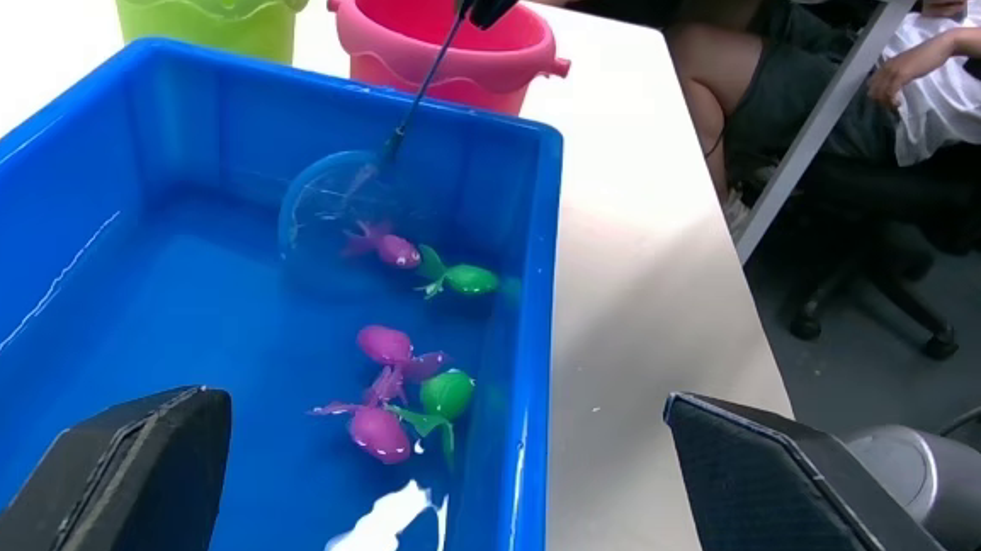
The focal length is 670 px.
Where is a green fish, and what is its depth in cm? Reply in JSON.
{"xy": [473, 281], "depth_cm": 30.5}
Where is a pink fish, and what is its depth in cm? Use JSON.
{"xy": [393, 250], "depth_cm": 31.0}
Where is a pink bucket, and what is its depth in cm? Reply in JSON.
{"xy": [386, 39], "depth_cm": 30.6}
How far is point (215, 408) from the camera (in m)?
0.088
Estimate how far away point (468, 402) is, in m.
0.249
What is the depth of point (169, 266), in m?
0.292
